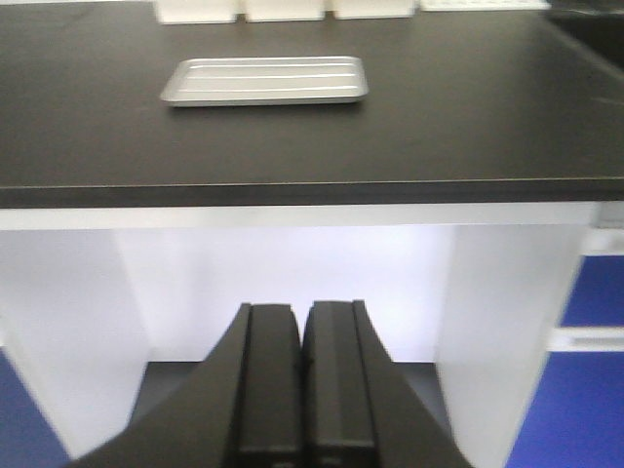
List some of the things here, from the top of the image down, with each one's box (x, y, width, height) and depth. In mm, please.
1. silver metal tray: [161, 57, 207, 49]; 609 mm
2. blue drawer cabinet: [561, 256, 63, 71]; 514 mm
3. blue drawer cabinet: [507, 352, 117, 116]; 641 mm

